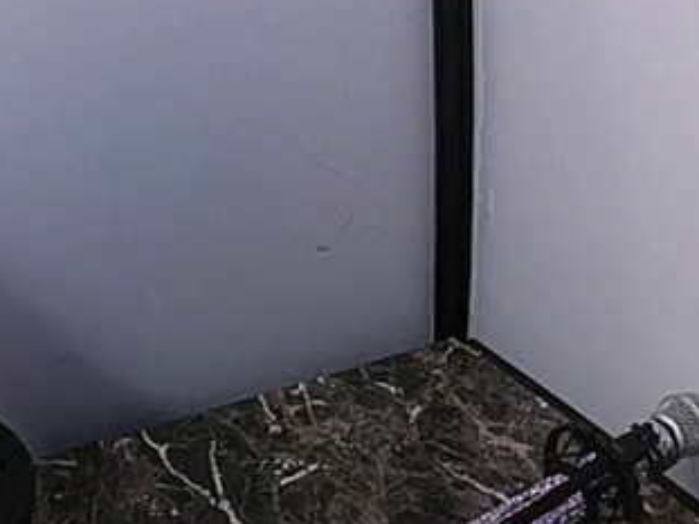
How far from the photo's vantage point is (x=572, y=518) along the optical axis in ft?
1.604

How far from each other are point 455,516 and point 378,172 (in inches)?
14.31

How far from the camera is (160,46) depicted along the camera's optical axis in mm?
635

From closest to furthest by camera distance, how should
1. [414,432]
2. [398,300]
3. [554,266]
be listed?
[414,432], [554,266], [398,300]

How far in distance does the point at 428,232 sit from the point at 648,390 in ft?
1.009

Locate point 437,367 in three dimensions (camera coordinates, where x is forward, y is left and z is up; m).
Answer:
(0.770, -0.089, -0.106)

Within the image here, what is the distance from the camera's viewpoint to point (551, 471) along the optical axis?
0.521m

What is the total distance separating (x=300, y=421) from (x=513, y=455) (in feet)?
0.640

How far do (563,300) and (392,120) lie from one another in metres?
0.245

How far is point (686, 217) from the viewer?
0.557 meters

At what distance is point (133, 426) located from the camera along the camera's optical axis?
74.1 centimetres

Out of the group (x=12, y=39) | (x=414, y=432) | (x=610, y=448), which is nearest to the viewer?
(x=610, y=448)

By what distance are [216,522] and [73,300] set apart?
249 mm

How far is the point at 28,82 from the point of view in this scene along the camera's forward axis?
23.21 inches

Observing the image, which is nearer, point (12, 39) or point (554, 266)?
point (12, 39)

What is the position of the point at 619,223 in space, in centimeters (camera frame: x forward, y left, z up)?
(62.6, -22.8, 3.5)

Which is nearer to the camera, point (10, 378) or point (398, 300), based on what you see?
point (10, 378)

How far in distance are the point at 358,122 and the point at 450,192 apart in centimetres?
12.9

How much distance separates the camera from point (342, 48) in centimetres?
71.8

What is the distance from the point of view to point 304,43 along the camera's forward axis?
69.9cm

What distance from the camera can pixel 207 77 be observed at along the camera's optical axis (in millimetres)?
667

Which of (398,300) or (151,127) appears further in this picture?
(398,300)

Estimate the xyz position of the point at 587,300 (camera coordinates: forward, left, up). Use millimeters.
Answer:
(679, -217, -32)
